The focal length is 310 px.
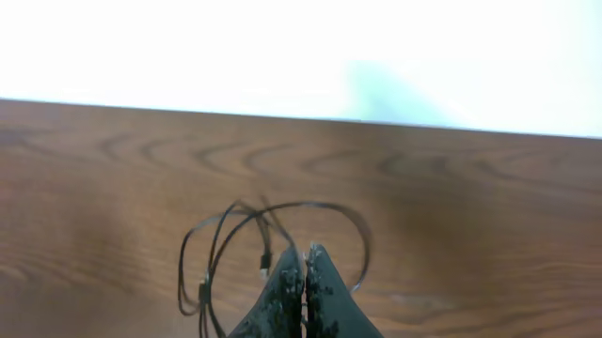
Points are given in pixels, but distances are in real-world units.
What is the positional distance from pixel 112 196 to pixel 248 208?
0.819ft

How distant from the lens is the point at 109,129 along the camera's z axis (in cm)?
61.6

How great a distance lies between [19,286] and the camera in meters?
0.468

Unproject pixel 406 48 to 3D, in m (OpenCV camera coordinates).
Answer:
(0.155, -0.170, 0.432)

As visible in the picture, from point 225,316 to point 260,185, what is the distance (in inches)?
8.24

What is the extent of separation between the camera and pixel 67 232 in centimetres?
50.8

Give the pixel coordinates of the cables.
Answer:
[236, 215]

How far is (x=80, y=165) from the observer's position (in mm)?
576

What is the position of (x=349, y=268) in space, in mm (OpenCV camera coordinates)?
(76, 149, 448)

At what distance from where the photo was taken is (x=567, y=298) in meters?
0.410

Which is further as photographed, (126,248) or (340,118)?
(340,118)

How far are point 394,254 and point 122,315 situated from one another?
40.6cm

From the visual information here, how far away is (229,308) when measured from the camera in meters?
0.433

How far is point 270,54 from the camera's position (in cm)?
47.2

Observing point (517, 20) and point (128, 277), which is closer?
point (517, 20)

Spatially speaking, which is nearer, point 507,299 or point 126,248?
point 507,299

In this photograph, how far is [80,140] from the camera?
1.993 ft

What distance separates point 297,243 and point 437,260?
0.684 ft
